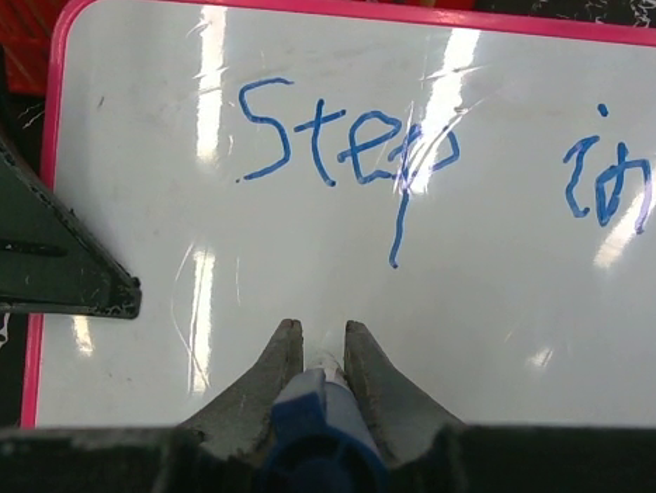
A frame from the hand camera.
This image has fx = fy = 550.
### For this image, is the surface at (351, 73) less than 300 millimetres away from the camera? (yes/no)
yes

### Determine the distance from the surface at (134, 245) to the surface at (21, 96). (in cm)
28.9

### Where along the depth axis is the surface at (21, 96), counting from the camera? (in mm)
430

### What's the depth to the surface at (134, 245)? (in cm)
22.0

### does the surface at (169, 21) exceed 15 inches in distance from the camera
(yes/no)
no

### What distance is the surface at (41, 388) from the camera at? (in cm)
22.8

